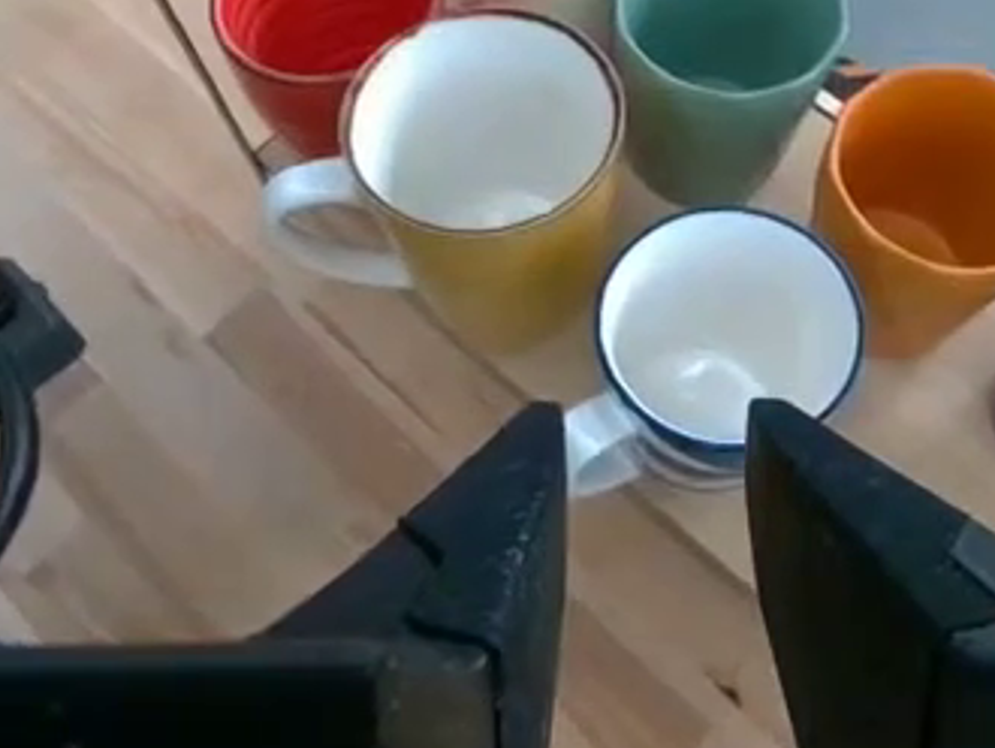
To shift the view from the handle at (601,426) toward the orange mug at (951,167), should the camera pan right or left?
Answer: Right
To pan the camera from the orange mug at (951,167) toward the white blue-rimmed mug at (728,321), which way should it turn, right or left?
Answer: Left
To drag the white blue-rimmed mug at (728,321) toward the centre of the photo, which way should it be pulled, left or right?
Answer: Left
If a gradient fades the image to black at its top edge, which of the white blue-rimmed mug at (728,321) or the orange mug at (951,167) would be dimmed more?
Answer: The orange mug
